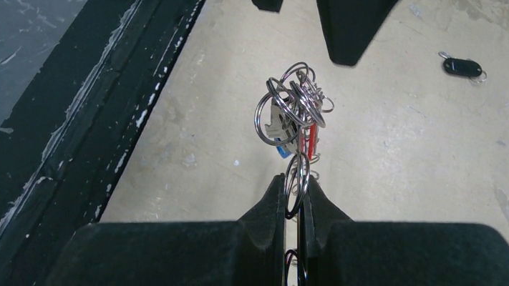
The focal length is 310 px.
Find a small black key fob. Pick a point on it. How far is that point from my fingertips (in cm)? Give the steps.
Where the fingertips would meet: pixel (295, 173), depth ~ 14.8 cm
Small black key fob: pixel (459, 67), depth ~ 37.1 cm
Forward = object depth - fingertip depth = 37.1 - 14.8 = 22.3 cm
Right of the fingertips ~ 19.4 cm
Down from the fingertips ~ -8.7 cm
Total distance = sqrt(forward**2 + right**2 + down**2) = sqrt(22.3**2 + 19.4**2 + (-8.7)**2) = 30.8 cm
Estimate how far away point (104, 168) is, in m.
0.281
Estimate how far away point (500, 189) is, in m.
0.328
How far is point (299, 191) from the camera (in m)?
0.116
